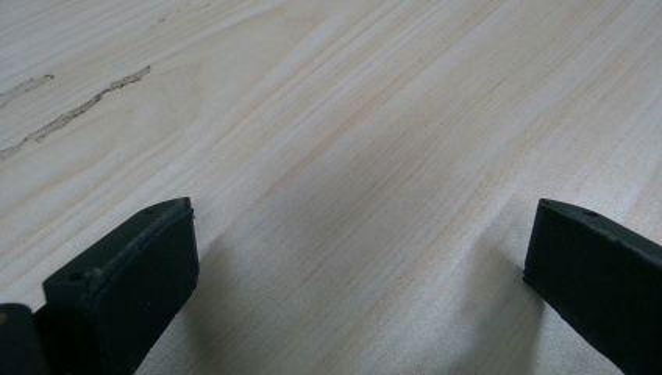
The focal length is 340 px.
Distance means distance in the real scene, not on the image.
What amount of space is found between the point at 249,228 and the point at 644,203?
5.20 inches

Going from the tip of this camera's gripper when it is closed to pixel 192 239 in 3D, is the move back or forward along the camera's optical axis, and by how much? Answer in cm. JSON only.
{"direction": "back", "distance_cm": 2.9}

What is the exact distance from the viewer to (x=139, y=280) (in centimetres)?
6.4

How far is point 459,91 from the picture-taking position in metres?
0.134

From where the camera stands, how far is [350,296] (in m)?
0.101

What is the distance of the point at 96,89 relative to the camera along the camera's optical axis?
134 millimetres

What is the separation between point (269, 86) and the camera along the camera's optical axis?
0.135m

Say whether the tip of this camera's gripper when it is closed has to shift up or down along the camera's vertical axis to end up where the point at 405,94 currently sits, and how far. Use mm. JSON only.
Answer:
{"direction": "up", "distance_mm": 44}

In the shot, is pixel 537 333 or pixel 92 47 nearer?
pixel 537 333

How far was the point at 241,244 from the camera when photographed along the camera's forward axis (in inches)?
4.24

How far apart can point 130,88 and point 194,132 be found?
0.036 metres

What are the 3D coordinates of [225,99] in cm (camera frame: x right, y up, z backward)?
(-4.1, 3.5, -13.2)

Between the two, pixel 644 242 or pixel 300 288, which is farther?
pixel 300 288

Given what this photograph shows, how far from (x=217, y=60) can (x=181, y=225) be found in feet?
0.291

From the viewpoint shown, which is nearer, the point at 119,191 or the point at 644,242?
the point at 644,242

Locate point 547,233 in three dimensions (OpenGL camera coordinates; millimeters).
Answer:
(51, -11, -80)

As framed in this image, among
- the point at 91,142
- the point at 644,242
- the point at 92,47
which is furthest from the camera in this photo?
the point at 92,47

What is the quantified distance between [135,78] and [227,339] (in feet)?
0.357

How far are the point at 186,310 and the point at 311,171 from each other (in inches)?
2.30

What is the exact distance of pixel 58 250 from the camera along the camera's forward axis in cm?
10.7

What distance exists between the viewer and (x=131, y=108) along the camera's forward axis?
0.428ft

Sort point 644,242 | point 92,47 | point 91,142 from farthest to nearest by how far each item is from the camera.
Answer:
point 92,47, point 91,142, point 644,242

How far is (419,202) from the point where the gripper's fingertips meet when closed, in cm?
2.0

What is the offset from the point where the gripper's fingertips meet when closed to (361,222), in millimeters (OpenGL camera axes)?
(0, -4, 3)

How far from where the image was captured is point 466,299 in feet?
0.330

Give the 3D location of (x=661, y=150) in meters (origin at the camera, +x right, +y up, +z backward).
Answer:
(0.119, 0.013, -0.122)

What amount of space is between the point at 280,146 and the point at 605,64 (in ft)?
0.453
